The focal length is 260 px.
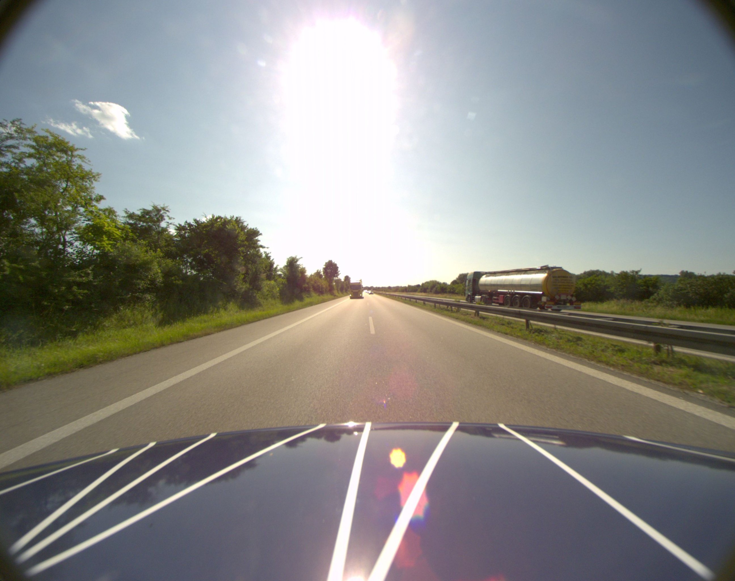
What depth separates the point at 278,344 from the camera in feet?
27.2

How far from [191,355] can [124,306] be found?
24.9 feet

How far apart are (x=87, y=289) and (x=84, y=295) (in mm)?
1377

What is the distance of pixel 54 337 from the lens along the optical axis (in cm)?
816

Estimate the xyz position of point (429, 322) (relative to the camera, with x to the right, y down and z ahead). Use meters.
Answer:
(2.88, 1.41, 12.37)

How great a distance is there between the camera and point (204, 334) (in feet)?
33.2

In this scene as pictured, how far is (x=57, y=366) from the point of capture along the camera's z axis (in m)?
5.78

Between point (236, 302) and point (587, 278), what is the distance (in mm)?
24137

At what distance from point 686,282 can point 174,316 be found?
37.4 metres

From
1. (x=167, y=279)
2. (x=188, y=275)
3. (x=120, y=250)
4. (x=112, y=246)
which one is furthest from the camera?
(x=188, y=275)

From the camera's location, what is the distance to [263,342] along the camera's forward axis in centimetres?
865

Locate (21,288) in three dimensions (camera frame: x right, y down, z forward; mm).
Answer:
(-11073, -153, 8231)

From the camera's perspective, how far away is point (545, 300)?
57.4ft

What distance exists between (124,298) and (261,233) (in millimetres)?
17552

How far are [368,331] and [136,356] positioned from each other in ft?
23.5

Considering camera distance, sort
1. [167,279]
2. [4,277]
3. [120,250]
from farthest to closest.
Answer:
1. [167,279]
2. [120,250]
3. [4,277]

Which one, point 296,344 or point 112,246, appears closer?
point 296,344

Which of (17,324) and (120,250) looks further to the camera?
(120,250)

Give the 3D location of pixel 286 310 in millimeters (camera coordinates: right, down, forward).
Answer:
(-6848, 1431, 21489)

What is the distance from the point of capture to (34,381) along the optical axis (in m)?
5.00

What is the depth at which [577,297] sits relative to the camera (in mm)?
15466

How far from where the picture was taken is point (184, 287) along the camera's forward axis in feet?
48.9

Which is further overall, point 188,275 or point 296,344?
point 188,275
